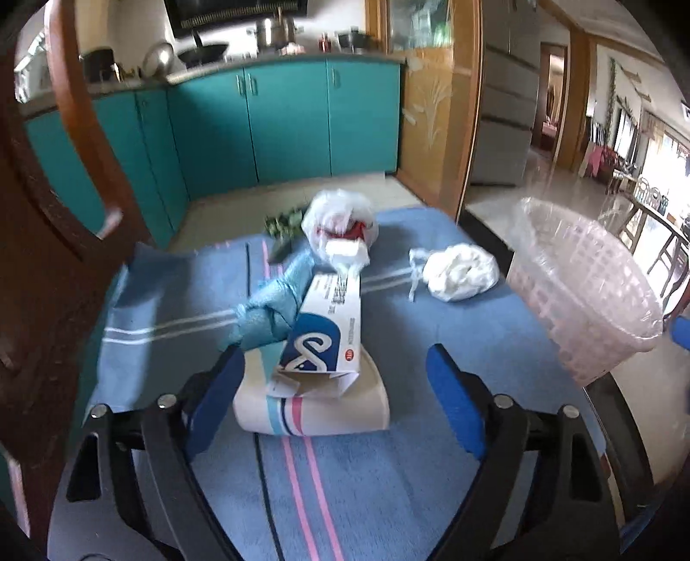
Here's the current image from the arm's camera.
Give me the range from the camera to the blue cloth located at (x=377, y=495).
[A] 12.0 centimeters
[B] 19.6 centimeters
[A]
Give me the range from the camera to the toothpaste box.
[A] 12.9 centimeters
[B] 6.0 centimeters
[A]
Give me the range from the camera to the white plastic bag located at (x=334, y=213).
[A] 40.1 centimeters
[B] 24.6 centimeters
[C] 106.2 centimeters
[D] 65.3 centimeters
[B]
